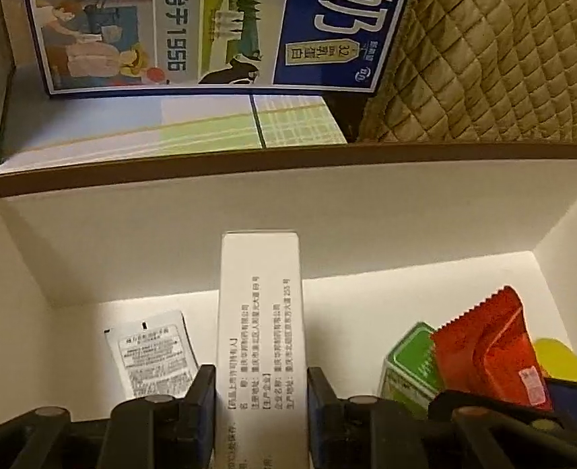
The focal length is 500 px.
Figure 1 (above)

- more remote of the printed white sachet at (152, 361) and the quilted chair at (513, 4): the quilted chair
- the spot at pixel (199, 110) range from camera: 15 inches
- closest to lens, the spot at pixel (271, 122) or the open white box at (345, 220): the open white box at (345, 220)
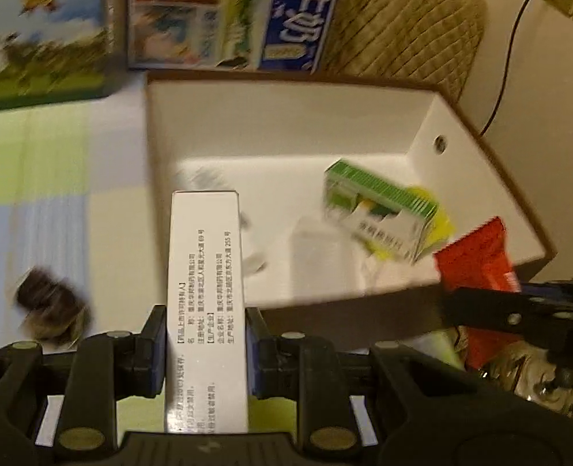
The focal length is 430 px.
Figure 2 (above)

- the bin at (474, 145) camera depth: 17 inches
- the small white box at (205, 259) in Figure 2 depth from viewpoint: 6 inches
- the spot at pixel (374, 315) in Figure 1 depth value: 12 inches
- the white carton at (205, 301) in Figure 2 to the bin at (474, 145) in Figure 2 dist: 16 inches
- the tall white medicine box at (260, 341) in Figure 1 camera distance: 6 inches
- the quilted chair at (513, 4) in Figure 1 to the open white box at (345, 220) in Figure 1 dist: 14 inches
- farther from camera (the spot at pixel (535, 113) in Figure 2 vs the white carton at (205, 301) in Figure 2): the spot at pixel (535, 113) in Figure 2
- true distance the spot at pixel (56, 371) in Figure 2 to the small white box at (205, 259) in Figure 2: 3 inches
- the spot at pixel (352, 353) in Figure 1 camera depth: 11 inches
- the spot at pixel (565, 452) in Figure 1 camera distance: 3 inches
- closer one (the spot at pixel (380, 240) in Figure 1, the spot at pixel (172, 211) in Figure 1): the spot at pixel (172, 211) in Figure 1
